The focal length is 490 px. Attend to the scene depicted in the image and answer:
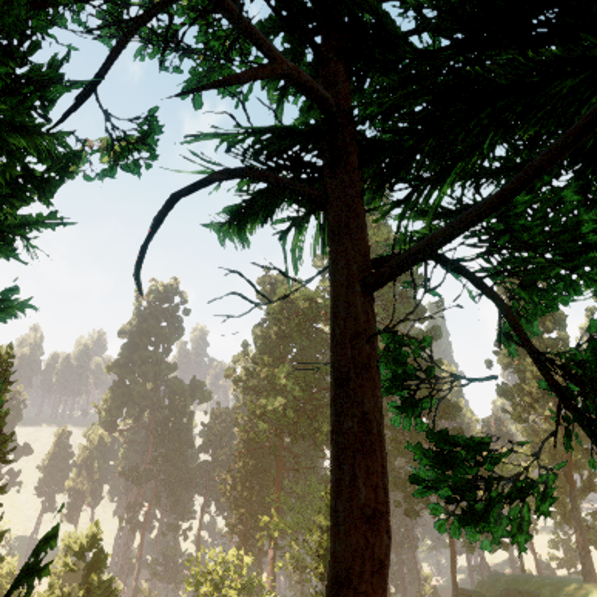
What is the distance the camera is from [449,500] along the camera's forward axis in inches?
257

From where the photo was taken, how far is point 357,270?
234 inches

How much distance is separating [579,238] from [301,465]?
62.1 meters

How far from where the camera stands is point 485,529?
649 cm

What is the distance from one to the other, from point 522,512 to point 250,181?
5.38 metres

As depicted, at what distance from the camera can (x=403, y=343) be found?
724 centimetres

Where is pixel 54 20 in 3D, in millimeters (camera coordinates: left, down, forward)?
(3535, -4027, 6392)

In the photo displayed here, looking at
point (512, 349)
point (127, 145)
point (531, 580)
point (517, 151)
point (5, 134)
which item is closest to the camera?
point (5, 134)

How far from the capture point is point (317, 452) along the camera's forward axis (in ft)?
220

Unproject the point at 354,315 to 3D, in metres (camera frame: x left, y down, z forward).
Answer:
(-0.60, 0.15, 5.75)

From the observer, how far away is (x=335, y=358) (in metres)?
5.69

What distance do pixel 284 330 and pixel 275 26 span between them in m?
54.3

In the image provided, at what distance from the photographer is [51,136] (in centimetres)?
397

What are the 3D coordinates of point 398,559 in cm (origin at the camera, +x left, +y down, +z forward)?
(-1382, 3654, 7834)

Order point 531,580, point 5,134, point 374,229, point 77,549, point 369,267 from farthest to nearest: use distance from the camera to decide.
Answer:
point 374,229, point 531,580, point 77,549, point 369,267, point 5,134

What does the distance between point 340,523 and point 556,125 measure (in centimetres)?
530

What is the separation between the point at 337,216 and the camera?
617 centimetres

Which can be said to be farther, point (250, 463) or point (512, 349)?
point (250, 463)

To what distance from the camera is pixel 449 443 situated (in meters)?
6.81

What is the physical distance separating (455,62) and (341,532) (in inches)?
218

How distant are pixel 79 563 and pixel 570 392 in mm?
67504

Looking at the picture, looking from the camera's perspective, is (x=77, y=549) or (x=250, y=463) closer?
(x=77, y=549)

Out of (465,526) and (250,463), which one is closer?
(465,526)
